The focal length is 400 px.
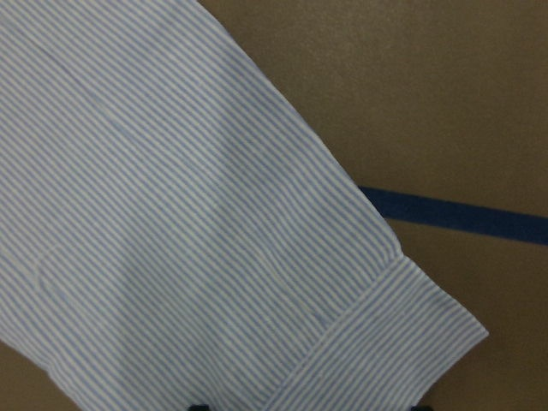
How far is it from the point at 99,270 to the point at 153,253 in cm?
2.1

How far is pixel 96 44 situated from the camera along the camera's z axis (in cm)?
14.9

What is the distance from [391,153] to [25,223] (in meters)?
0.139

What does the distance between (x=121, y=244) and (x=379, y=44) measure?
119 millimetres

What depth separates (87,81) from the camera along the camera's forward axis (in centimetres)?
14.9

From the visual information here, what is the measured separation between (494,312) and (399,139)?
71mm

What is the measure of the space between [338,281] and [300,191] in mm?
35

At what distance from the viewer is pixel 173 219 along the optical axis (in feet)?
0.477

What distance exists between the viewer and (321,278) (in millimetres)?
143

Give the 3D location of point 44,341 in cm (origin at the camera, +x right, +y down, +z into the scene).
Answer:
(-8.4, 5.0, 14.4)

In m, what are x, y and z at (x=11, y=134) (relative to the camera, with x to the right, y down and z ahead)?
(-0.100, -0.027, 0.150)

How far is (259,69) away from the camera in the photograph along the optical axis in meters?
0.145

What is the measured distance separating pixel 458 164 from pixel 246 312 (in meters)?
0.094

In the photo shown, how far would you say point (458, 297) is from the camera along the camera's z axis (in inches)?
5.63

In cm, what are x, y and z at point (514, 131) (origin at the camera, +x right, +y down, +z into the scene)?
(8.6, -2.6, 14.2)

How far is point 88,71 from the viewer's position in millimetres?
149

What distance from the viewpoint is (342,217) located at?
14.3cm

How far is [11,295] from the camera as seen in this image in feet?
0.476
